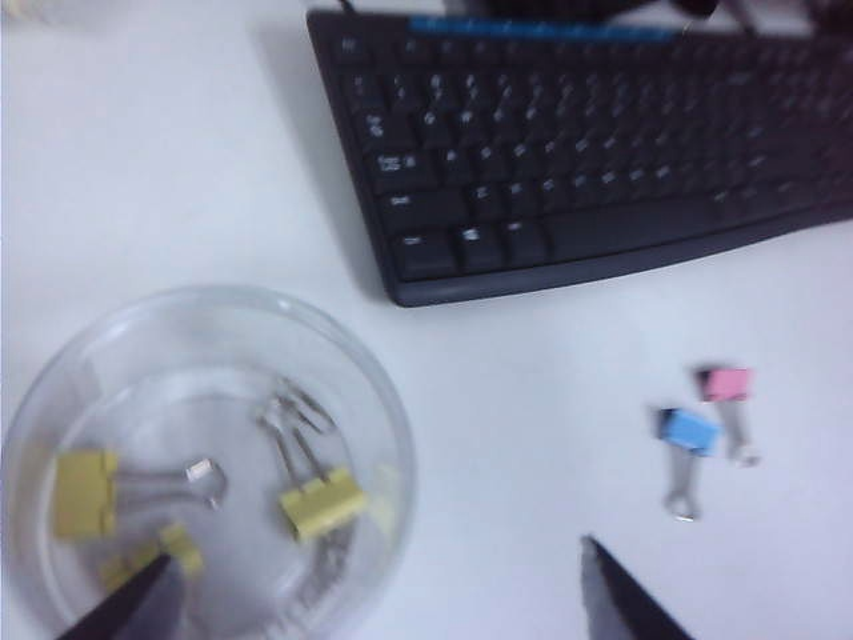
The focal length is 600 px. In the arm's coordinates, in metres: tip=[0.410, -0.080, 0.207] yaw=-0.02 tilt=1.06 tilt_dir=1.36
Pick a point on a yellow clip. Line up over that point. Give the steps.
Yellow clip: pixel (84, 487)
Where the gripper would land: (281, 616)
Offset right in the picture ≈ -0.067 m
Offset up in the picture ≈ 0.034 m
Picture right, in the arm's axes = (cos(yaw), sin(yaw)) = (cos(-0.02), sin(-0.02)) = (1.000, -0.020)
Picture up, in the arm's axes = (-sin(yaw), cos(yaw)) = (0.020, 1.000)
Move = offset right × picture right + offset up × picture up = -0.067 × (1.000, -0.020) + 0.034 × (0.020, 1.000) = (-0.066, 0.035) m
New position = tip + move = (0.410, -0.080) + (-0.066, 0.035) = (0.344, -0.045) m
Distance to move = √((-0.066)² + 0.035²) = 0.075 m
Lined up before moving (within 0.02 m)? 0.075 ≥ 0.02, so no
